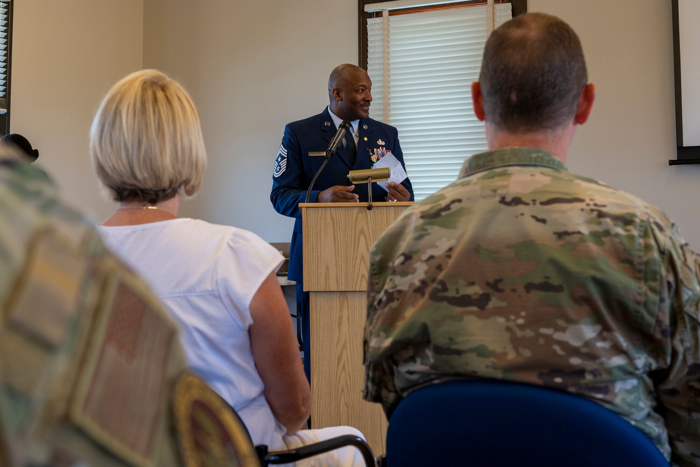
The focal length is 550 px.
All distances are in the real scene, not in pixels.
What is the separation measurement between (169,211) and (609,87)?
11.6ft

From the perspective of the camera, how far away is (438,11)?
4129 millimetres

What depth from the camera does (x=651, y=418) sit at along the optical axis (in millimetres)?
935

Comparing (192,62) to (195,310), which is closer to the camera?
(195,310)

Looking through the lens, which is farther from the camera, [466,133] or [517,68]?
[466,133]

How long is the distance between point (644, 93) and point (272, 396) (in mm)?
3604

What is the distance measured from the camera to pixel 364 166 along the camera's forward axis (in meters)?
3.07

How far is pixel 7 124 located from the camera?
3.60 metres

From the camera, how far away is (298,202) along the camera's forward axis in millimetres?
2797

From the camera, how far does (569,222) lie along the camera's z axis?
0.90 m

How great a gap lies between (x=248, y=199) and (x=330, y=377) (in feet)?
8.38

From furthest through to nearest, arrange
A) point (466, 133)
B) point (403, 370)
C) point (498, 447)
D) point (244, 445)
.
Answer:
point (466, 133)
point (403, 370)
point (498, 447)
point (244, 445)

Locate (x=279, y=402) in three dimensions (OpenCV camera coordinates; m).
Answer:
(-0.15, 0.35, 1.17)

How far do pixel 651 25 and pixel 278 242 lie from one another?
305 cm

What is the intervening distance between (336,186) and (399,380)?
5.12 feet

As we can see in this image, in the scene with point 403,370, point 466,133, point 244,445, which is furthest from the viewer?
point 466,133

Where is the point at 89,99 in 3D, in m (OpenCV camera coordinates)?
(-1.98, -1.02, 4.23)

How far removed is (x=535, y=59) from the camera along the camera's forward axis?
3.47 feet

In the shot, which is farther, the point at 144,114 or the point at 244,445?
the point at 144,114

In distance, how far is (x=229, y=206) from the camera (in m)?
4.58

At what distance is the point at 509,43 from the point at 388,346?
2.05 ft

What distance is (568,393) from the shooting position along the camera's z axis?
0.82 metres

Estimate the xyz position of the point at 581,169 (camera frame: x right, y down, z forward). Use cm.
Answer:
(161, -45, 386)
